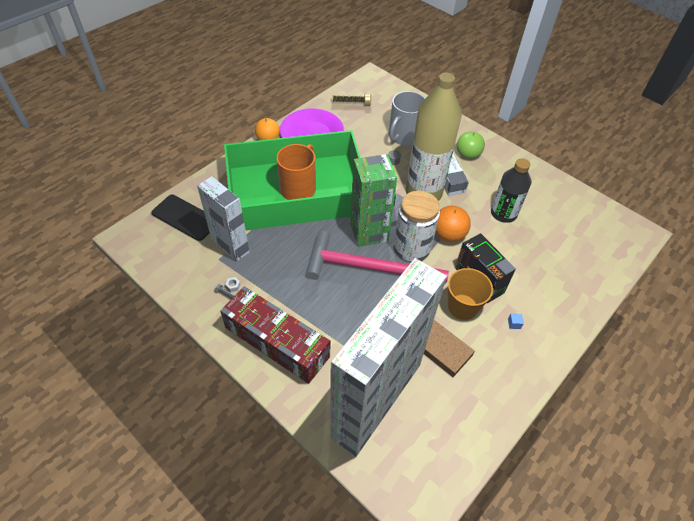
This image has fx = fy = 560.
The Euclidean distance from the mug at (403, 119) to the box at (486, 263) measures forty-five centimetres.
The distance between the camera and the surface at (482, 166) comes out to one hundred thirty-seven centimetres.
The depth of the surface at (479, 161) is one hundred thirty-eight centimetres.
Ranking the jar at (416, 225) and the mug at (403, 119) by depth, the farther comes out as the mug.
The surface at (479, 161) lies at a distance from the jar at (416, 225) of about thirty-nine centimetres.
